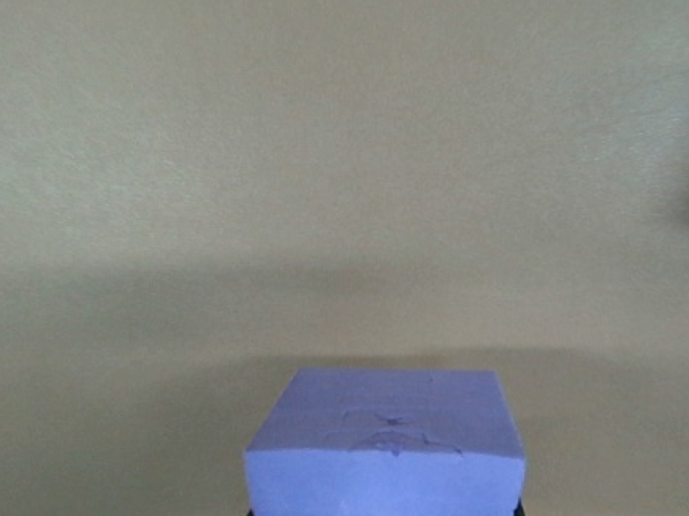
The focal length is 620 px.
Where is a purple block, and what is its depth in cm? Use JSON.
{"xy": [363, 451], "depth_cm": 12.7}
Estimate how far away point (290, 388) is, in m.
0.166
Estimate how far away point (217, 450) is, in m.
0.252
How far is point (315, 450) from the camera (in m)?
0.126
